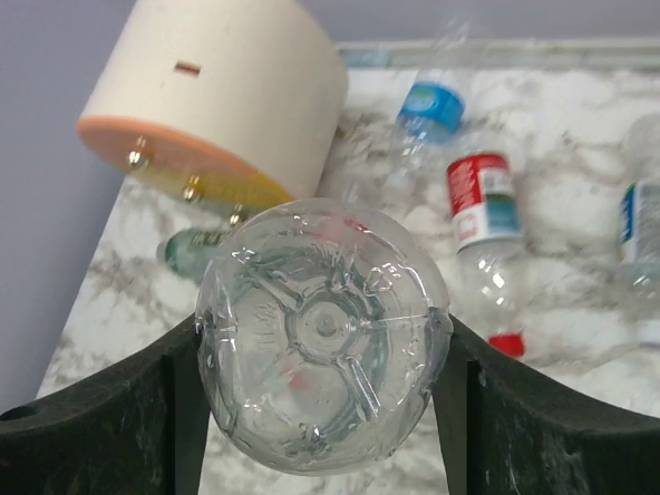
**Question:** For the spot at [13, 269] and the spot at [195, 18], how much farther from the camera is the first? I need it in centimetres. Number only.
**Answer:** 29.5

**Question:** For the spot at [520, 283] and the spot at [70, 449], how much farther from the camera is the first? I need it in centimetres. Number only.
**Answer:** 40.1

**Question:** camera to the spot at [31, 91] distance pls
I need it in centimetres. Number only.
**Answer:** 70.8

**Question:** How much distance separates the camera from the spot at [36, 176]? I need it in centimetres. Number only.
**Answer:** 72.8

